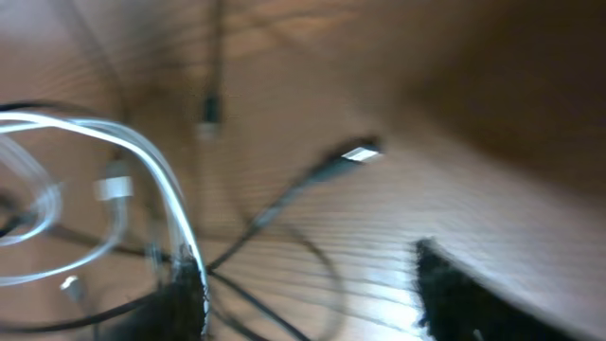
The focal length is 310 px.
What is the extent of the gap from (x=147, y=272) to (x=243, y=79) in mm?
216

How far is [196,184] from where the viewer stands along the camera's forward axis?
24.7 centimetres

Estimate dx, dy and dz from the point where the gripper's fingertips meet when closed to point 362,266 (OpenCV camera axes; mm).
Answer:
(36, 21, 81)

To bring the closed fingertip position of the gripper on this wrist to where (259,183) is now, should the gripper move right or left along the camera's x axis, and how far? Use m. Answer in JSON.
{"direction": "left", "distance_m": 0.027}

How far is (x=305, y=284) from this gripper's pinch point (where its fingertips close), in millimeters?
111

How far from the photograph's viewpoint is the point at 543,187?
0.128 m

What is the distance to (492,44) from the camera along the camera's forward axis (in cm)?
13.3

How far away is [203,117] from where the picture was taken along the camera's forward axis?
0.777ft

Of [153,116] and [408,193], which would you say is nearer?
[408,193]

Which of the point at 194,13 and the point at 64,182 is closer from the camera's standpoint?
the point at 194,13

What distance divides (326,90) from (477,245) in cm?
11.2

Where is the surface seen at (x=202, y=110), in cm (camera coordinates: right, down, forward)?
(-7.6, -4.5, 23.7)

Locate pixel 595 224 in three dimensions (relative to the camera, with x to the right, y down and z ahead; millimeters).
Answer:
(117, 22, 121)

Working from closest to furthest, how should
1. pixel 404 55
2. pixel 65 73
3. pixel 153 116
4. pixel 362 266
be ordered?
pixel 404 55, pixel 362 266, pixel 153 116, pixel 65 73

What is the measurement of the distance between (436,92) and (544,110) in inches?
1.72

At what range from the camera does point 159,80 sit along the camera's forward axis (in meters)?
0.262

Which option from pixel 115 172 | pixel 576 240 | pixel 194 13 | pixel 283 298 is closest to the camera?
pixel 576 240

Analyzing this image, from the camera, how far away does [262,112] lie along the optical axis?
0.672 ft

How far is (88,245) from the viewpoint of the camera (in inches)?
14.32

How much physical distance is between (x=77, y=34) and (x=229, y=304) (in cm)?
33.2

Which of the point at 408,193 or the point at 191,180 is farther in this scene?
the point at 191,180

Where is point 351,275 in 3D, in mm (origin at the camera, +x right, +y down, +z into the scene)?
(30, 62, 180)

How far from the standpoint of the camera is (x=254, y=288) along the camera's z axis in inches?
8.76

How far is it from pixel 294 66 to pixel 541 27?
12.1 cm

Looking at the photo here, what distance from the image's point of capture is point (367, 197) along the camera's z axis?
17.0 centimetres

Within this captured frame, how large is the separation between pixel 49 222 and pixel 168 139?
0.301 metres

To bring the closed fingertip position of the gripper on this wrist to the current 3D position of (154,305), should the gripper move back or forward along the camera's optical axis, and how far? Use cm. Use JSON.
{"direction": "back", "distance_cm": 2.7}
